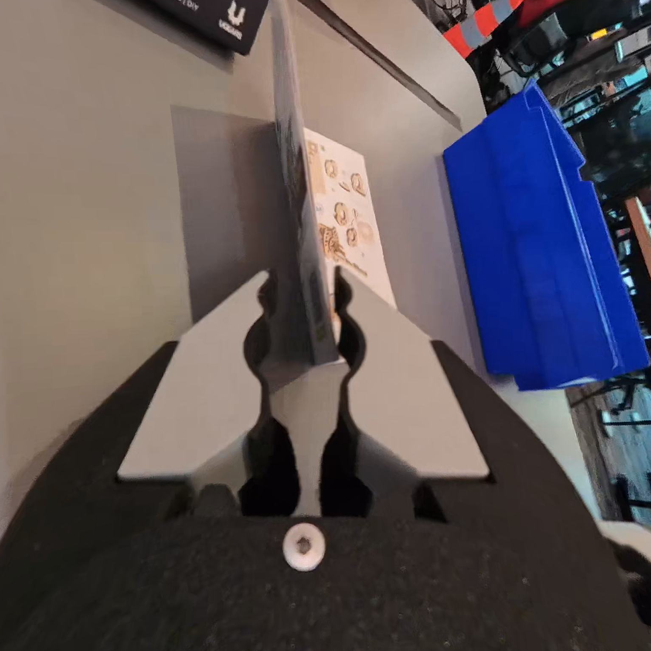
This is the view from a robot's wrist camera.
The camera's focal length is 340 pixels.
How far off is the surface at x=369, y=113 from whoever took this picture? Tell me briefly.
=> The range from the camera to the surface at x=369, y=113 is 30.8 centimeters.
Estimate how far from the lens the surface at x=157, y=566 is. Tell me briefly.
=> The range from the camera to the surface at x=157, y=566 is 4.8 centimeters.
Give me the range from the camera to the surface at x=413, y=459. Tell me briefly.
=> Along the camera's viewing axis, the surface at x=413, y=459 is 6.8 centimeters out.
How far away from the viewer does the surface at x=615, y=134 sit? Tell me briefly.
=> The estimated depth of the surface at x=615, y=134 from the camera is 159.0 centimeters.
